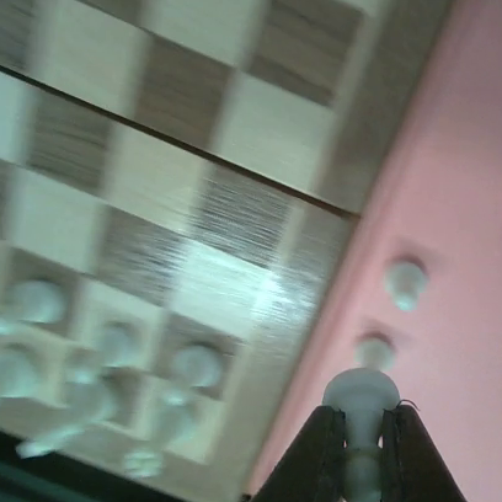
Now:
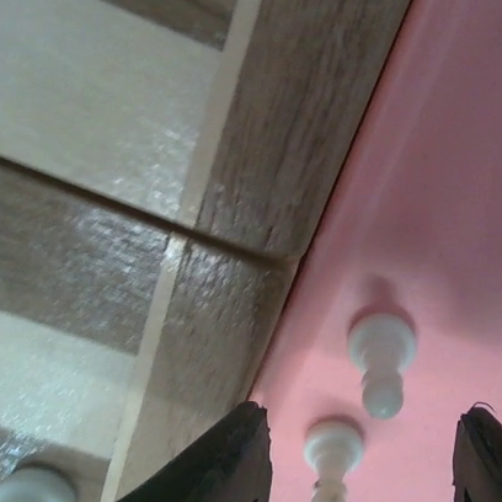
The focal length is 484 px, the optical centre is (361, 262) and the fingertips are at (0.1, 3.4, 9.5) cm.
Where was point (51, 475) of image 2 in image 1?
[208, 350]
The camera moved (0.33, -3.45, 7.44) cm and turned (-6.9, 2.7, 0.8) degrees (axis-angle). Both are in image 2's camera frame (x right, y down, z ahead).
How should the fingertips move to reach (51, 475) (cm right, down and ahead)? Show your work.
Same point in image 1: (208, 350)
Lens distortion: small
With the camera's turn undone = (208, 350) rotated by (6.9, -2.7, -0.8) degrees = (186, 294)
Disparity in y = 294 - 475 = -181 px
Pixels from centre = 294 - 262 = 32 px
Depth = (focal length * move down - pixels from centre * move ahead) / disparity = (484 * (-3.45) - 32 * 7.44) / (-181) = (-1669.8 - 238.08) / (-181) = -1907.88 / (-181) = 10.5 cm
Right of the camera = (x - centre x) * depth / focal length = (51 - 361) * 10.5 / 484 = -6.7 cm
Down from the camera = (y - centre y) * depth / focal length = (475 - 262) * 10.5 / 484 = 4.6 cm
Offset = (right, down, depth) - fingertips = (-6.7, 4.6, 10.5) - (0.1, 3.4, 9.5) = (-6.8, 1.2, 1.0) cm
Between the fingers? no
